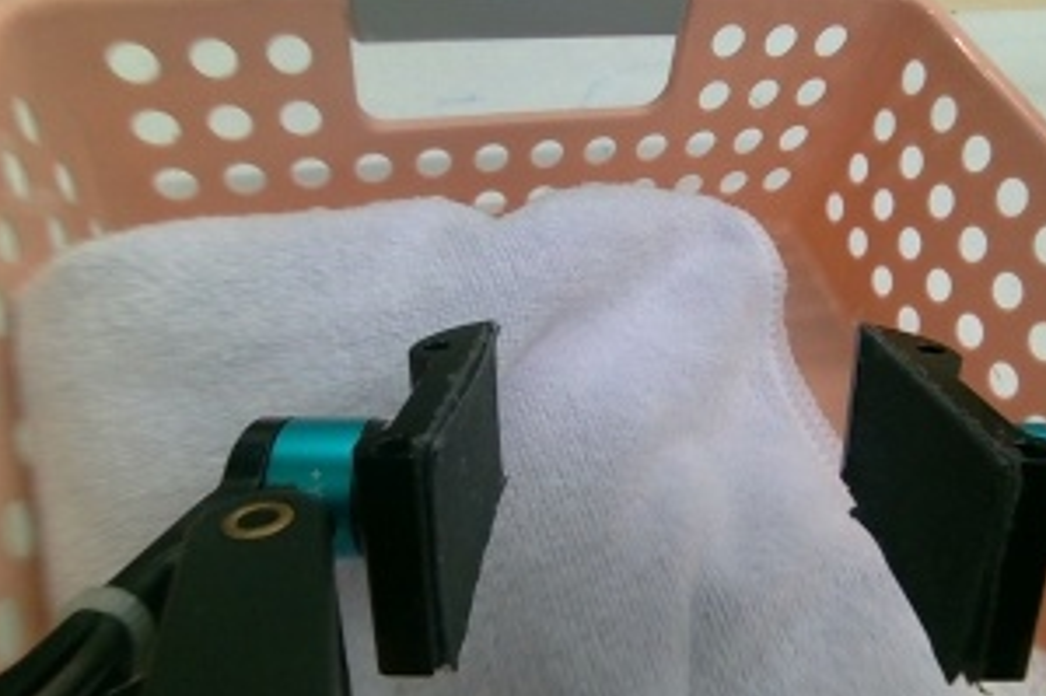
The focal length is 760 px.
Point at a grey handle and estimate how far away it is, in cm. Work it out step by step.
Position in the image: (414, 1)
Edge pixels: (351, 1), (687, 1)
Apparent span = 687 − 351 = 336 px
Actual span ≈ 7.8 cm
Distance = focal length × actual span / apparent span = 760 × 7.8 / 336 = 17.6 cm
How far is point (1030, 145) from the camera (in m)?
0.17
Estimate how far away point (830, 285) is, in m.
0.24
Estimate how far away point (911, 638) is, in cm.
15.8
